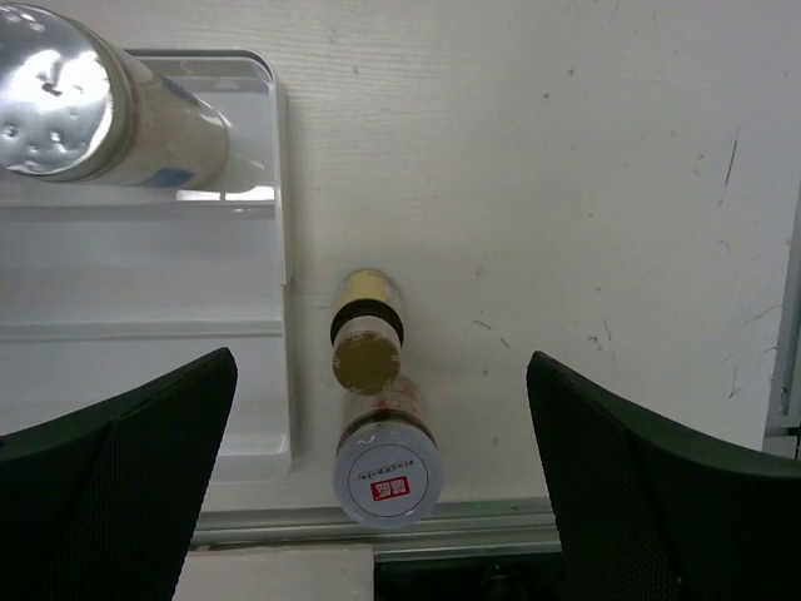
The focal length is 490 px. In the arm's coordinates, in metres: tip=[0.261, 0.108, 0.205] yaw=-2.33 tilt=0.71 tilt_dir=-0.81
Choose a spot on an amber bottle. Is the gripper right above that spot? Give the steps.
Amber bottle: pixel (369, 294)
Spot straight below the gripper: (379, 324)
Error right in the picture ~ -0.004 m
Error up in the picture ~ 0.004 m
Picture right, in the arm's axes = (cos(yaw), sin(yaw)) = (cos(-2.33), sin(-2.33)) = (-0.688, -0.725)
Picture up, in the arm's axes = (-sin(yaw), cos(yaw)) = (0.725, -0.688)
Move = error right * picture right + error up * picture up = -0.004 * (-0.688, -0.725) + 0.004 * (0.725, -0.688) = (0.006, 0.000) m
Goal = tip + move = (0.261, 0.108) + (0.006, 0.000) = (0.267, 0.108) m
Length of the move = sqrt(0.006**2 + 0.000**2) = 0.006 m
Lined up (within 0.02 m)? 0.006 < 0.02, so yes
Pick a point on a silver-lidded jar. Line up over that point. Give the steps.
Silver-lidded jar: pixel (388, 468)
Spot straight below the gripper: (379, 324)
Error right in the picture ~ 0.005 m
Error up in the picture ~ -0.091 m
Picture right, in the arm's axes = (cos(yaw), sin(yaw)) = (cos(-2.33), sin(-2.33)) = (-0.688, -0.725)
Picture up, in the arm's axes = (-sin(yaw), cos(yaw)) = (0.725, -0.688)
Move = error right * picture right + error up * picture up = 0.005 * (-0.688, -0.725) + (-0.091) * (0.725, -0.688) = (-0.069, 0.059) m
Goal = tip + move = (0.261, 0.108) + (-0.069, 0.059) = (0.192, 0.167) m
Length of the move = sqrt((-0.069)**2 + 0.059**2) = 0.091 m
Lined up before moving (within 0.02 m)? 0.091 >= 0.02, so no
